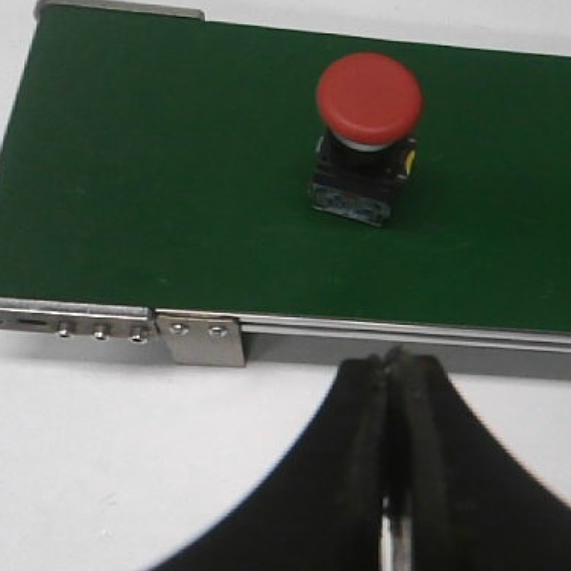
The camera is separated from the red button by 10 inches.
